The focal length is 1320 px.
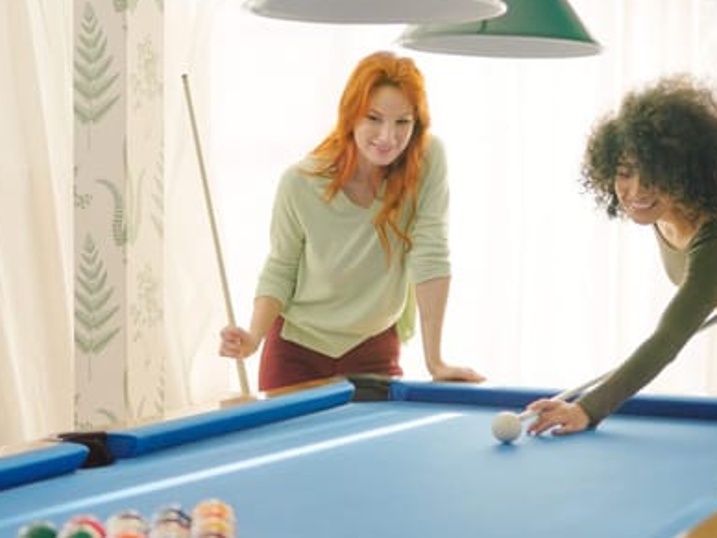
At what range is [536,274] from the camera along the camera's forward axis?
463 centimetres

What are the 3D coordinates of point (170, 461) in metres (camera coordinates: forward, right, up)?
(2.03, -0.29, -0.30)

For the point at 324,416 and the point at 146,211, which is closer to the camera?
the point at 324,416

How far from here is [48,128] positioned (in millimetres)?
4148

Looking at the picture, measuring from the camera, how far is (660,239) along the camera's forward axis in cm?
297

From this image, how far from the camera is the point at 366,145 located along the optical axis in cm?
322

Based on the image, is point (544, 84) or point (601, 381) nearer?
point (601, 381)

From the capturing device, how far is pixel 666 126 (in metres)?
2.67

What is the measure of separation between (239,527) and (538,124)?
10.7ft

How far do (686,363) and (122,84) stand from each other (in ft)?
6.97

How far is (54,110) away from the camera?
13.6 feet

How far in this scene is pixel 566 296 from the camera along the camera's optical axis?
459cm

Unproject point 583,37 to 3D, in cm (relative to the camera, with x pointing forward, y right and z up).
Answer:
(254, 44, 45)

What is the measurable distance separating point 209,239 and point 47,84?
89cm

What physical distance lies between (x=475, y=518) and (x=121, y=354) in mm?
1844

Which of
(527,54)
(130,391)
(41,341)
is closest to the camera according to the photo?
(527,54)

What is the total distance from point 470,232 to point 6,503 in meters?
3.21

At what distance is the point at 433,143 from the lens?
3373 millimetres

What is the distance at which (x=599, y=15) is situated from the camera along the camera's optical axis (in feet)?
14.8

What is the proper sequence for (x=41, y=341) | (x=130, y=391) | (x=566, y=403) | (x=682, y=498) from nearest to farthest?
(x=682, y=498), (x=566, y=403), (x=130, y=391), (x=41, y=341)

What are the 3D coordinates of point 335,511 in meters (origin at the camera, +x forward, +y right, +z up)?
(1.67, -0.03, -0.31)

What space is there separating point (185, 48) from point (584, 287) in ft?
5.36

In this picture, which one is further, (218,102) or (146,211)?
(218,102)
